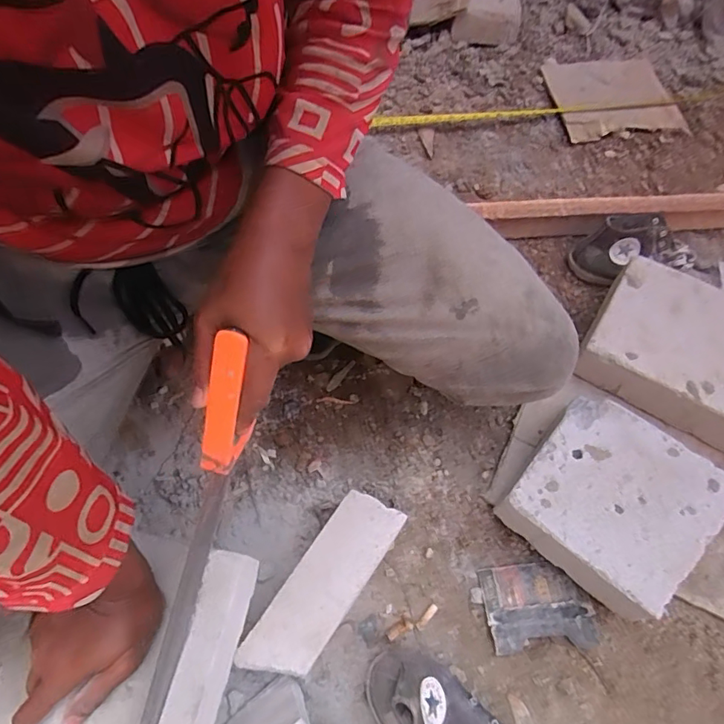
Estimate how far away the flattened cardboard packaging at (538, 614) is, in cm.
56.0
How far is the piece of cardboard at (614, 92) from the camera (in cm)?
102.3
